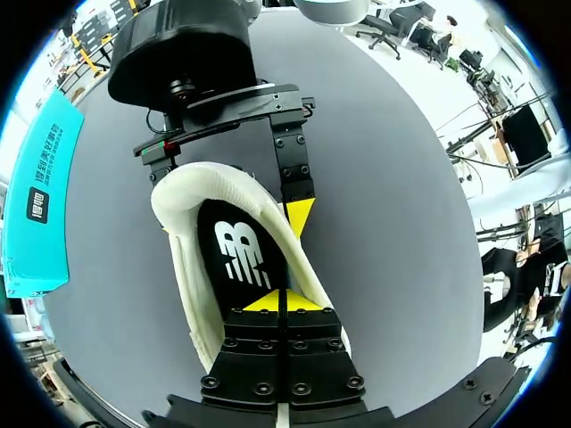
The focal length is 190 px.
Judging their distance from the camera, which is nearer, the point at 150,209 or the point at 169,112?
the point at 169,112

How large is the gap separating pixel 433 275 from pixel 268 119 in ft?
0.958

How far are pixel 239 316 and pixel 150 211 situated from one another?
172mm

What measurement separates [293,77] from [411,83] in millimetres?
277

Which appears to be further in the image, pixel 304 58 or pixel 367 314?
pixel 304 58

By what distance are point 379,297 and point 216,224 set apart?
7.05 inches

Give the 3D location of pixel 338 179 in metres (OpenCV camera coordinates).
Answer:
(0.060, -0.042, 0.196)

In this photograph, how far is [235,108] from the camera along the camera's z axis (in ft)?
0.322

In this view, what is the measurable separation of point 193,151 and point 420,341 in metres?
0.385

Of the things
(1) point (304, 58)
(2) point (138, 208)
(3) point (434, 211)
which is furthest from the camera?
(1) point (304, 58)

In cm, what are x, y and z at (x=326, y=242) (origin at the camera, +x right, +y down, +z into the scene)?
(4.3, 2.4, 18.2)

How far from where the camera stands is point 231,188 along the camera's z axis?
73 millimetres

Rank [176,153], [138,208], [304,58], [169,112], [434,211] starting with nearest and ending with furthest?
[169,112] < [176,153] < [138,208] < [434,211] < [304,58]

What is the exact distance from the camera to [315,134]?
0.677 ft

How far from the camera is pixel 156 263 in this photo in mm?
167

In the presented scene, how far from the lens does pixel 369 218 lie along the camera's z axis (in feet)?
0.623

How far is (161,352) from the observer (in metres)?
0.145

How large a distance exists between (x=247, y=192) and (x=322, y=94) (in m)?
0.232

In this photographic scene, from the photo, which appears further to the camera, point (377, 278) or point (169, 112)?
point (377, 278)

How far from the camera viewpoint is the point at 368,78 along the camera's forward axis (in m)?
0.242

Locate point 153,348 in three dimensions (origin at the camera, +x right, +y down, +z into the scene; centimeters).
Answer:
(-15.8, 15.7, 14.5)

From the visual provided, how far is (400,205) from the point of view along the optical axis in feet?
0.642

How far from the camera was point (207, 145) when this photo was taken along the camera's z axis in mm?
196
